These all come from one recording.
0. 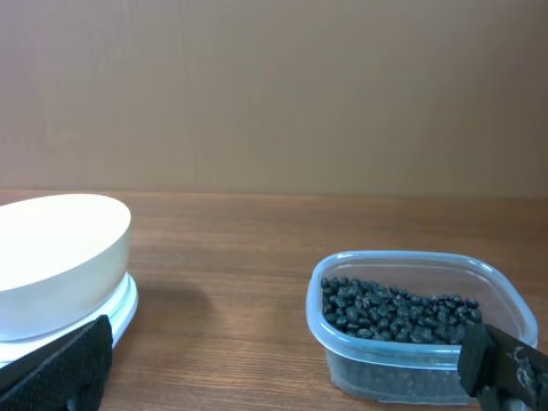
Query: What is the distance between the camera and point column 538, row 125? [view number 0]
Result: Approximately 21.2 in
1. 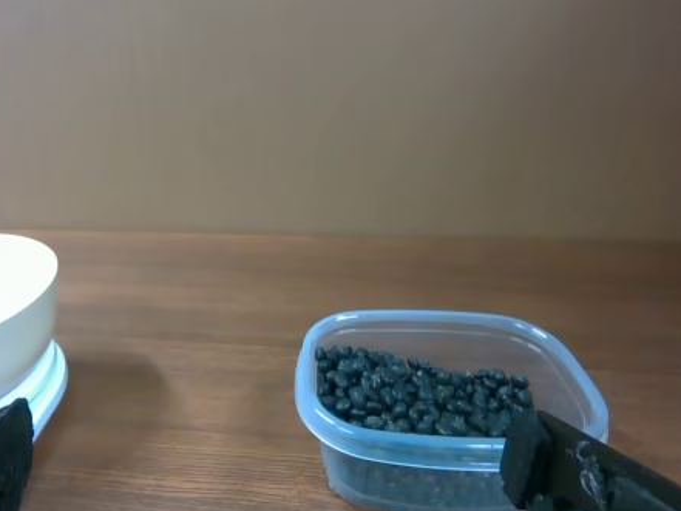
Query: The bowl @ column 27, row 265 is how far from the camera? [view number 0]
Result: Approximately 15.2 in
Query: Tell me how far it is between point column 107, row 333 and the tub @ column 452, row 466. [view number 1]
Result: Approximately 12.5 in
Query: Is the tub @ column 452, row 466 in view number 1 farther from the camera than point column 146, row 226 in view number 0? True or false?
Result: False
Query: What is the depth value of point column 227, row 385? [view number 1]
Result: Approximately 14.8 in
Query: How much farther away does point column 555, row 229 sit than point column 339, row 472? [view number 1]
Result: Approximately 14.5 in
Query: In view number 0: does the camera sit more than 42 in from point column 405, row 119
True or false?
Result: False
